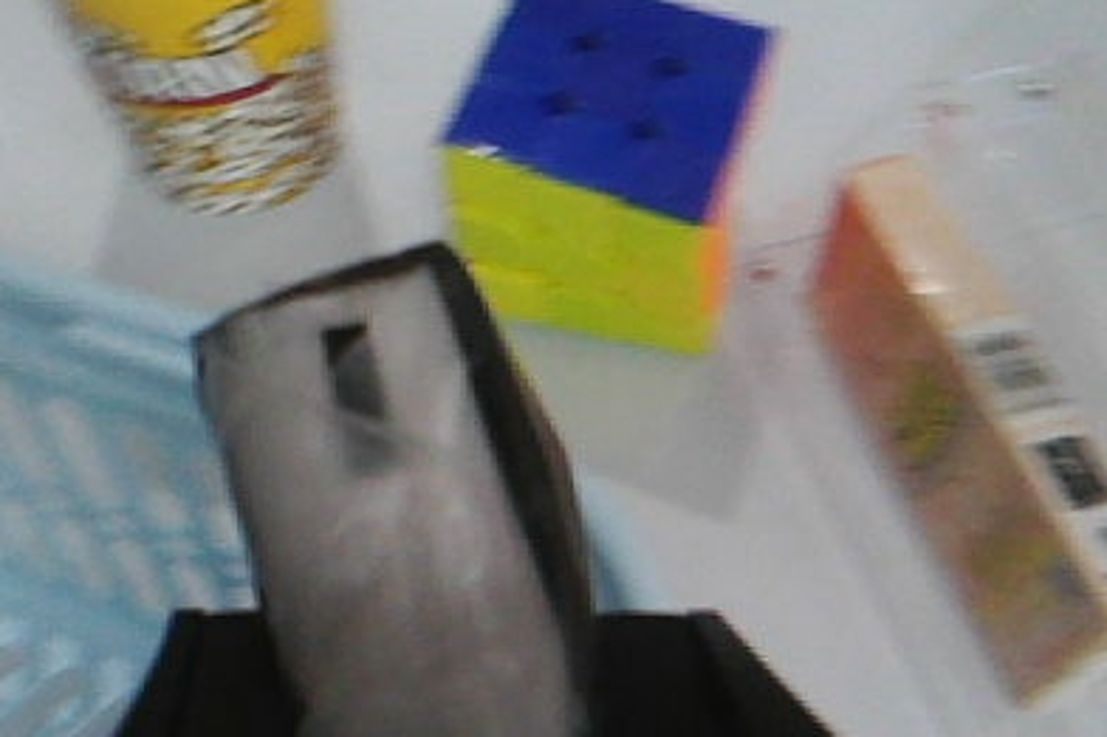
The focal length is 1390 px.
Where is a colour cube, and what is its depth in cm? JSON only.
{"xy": [594, 134], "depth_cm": 44.2}
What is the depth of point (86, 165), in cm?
55.6
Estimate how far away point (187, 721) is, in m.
0.10
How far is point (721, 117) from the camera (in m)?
0.44
